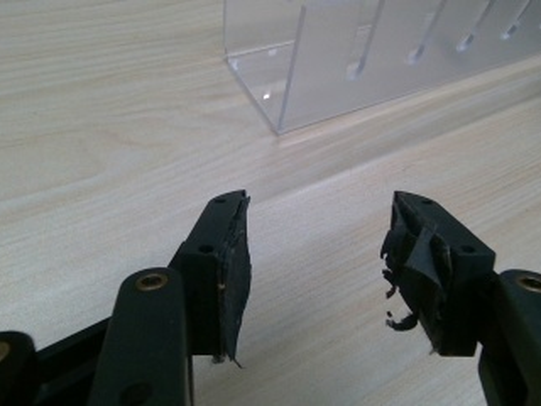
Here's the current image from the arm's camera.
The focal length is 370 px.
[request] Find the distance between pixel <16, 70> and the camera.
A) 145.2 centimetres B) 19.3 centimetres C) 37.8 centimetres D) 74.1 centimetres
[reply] B
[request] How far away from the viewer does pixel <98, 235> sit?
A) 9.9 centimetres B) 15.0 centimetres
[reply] B
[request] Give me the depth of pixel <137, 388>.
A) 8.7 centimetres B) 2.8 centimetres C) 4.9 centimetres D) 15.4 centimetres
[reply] C
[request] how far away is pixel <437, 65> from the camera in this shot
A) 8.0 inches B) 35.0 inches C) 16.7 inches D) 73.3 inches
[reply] A
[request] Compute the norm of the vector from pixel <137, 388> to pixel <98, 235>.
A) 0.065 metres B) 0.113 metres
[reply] B
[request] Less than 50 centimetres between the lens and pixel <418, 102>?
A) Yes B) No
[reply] A
